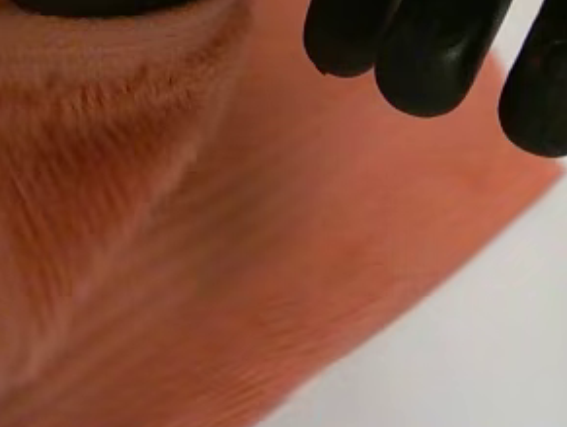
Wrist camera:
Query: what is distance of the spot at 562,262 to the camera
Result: 32.6 centimetres
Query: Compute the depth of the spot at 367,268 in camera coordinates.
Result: 25.0 centimetres
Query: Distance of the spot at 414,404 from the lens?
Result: 25.3 centimetres
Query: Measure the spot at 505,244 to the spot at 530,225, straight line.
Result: 2.2 centimetres
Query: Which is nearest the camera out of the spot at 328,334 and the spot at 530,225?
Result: the spot at 328,334
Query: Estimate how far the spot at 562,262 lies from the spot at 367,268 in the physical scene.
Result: 12.0 centimetres
